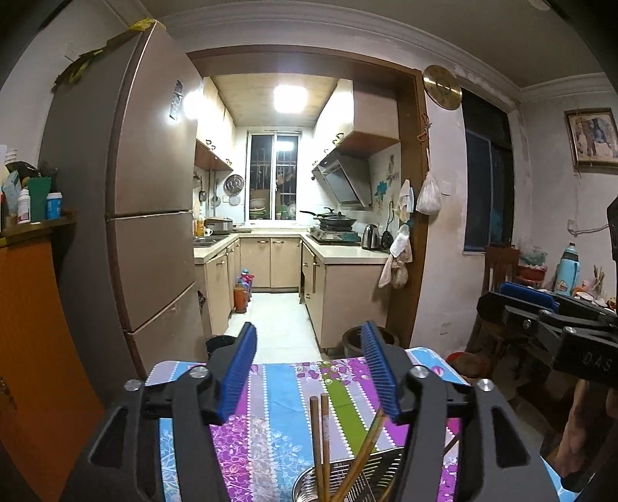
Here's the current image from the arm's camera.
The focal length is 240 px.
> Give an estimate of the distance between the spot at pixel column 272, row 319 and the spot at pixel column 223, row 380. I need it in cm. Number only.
239.5
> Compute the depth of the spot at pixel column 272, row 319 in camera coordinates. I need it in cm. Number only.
239.2
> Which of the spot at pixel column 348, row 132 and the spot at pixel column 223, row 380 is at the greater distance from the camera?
spot at pixel column 348, row 132
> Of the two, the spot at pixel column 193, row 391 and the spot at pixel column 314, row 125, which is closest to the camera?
spot at pixel column 193, row 391
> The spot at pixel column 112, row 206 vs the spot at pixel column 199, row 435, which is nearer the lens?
spot at pixel column 199, row 435
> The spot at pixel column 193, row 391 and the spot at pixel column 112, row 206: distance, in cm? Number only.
66.9
